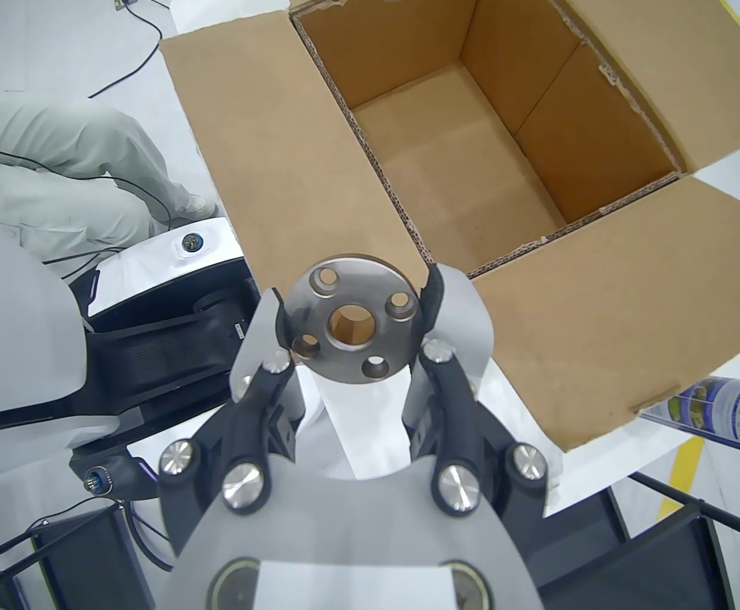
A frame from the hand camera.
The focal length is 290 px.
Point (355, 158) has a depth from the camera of 218 mm.
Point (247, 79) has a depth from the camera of 214 mm.
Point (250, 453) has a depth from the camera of 65 mm.
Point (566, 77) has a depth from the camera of 263 mm.
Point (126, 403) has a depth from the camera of 536 mm.
